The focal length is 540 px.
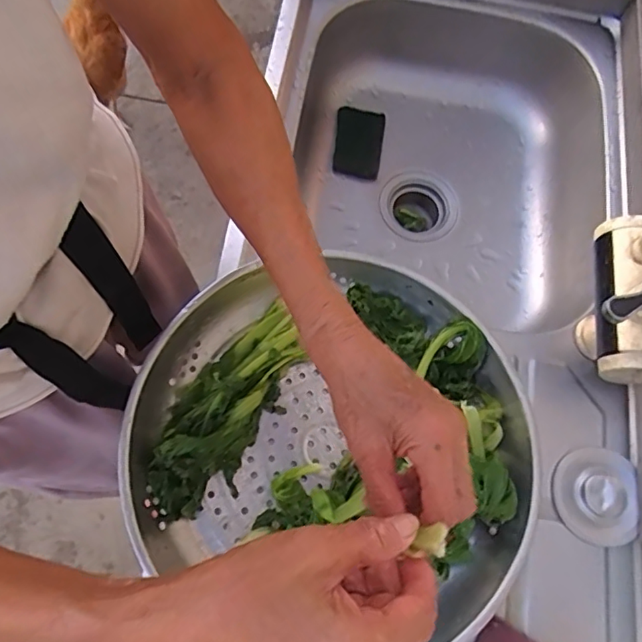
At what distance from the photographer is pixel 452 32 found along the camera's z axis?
2.412 ft

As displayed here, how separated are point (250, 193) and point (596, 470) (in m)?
0.412

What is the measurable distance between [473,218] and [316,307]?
0.520 m

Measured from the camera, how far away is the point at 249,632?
0.658 ft

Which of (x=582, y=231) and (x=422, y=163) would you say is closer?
(x=582, y=231)

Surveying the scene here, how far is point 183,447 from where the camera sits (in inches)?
17.13

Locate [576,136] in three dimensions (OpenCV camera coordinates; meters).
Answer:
(0.330, -0.238, 0.700)

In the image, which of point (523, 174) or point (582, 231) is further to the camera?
point (523, 174)

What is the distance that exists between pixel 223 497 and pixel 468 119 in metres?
0.637

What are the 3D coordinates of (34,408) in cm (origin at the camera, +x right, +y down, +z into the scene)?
(-23.3, 7.1, 43.1)

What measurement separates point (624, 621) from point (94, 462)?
555mm

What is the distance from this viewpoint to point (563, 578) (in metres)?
0.478

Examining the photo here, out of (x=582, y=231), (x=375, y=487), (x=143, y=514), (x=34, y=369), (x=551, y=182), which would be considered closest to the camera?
(x=375, y=487)

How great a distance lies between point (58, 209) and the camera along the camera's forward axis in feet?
0.983

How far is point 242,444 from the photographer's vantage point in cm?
46.1

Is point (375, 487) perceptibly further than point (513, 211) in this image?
No

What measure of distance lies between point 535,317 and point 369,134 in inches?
13.38

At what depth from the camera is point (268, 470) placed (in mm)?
475

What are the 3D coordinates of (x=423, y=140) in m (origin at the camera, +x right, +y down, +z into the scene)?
(0.150, -0.265, 0.793)

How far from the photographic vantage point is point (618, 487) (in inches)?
19.44

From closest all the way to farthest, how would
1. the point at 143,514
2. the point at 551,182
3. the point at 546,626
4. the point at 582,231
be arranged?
the point at 143,514 → the point at 546,626 → the point at 582,231 → the point at 551,182

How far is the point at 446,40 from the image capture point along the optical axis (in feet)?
2.439

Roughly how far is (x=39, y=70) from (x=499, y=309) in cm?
59.1
